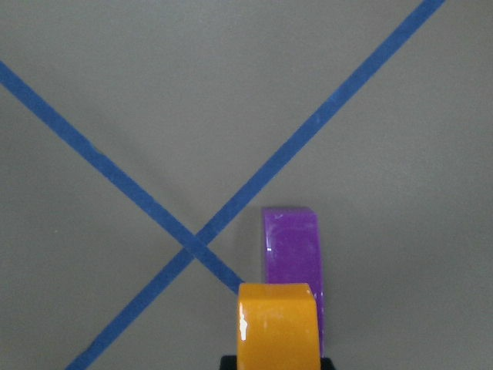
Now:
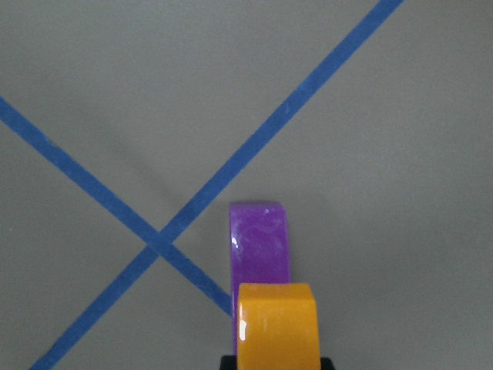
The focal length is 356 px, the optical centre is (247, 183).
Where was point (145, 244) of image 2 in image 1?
[182, 247]
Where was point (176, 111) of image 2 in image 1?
[213, 121]
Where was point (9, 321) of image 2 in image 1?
[51, 319]
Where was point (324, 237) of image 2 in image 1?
[352, 242]
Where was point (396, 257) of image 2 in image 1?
[421, 261]
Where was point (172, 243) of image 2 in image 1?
[207, 246]
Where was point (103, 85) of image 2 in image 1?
[146, 96]
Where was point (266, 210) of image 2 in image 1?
[298, 215]
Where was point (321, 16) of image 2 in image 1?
[351, 32]
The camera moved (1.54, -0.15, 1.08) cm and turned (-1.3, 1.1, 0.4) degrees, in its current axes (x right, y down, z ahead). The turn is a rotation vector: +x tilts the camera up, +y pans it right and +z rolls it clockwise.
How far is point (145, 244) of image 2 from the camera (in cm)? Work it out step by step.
Same point in image 1: (182, 247)
Lens distortion: small
Corrected for the turn = (182, 247) rotated by (1.3, -1.1, -0.4) degrees = (176, 239)
Shift in x = 176 - 145 = 31 px
Pixels from centre = 176 - 247 = -71 px
Depth = (focal length × move right - pixels from centre × move ahead) / shift = (356 × 1.54 - (-71) × 1.08) / 31 = (548.24 - (-76.68)) / 31 = 624.92 / 31 = 20.2 cm
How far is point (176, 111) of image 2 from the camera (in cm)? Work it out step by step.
Same point in image 1: (213, 121)
Lens distortion: small
Corrected for the turn = (213, 121) rotated by (1.3, -1.1, -0.4) degrees = (205, 113)
Shift in x = 205 - 176 = 29 px
Pixels from centre = 205 - 247 = -42 px
Depth = (focal length × move right - pixels from centre × move ahead) / shift = (356 × 1.54 - (-42) × 1.08) / 29 = (548.24 - (-45.36)) / 29 = 593.6 / 29 = 20.5 cm
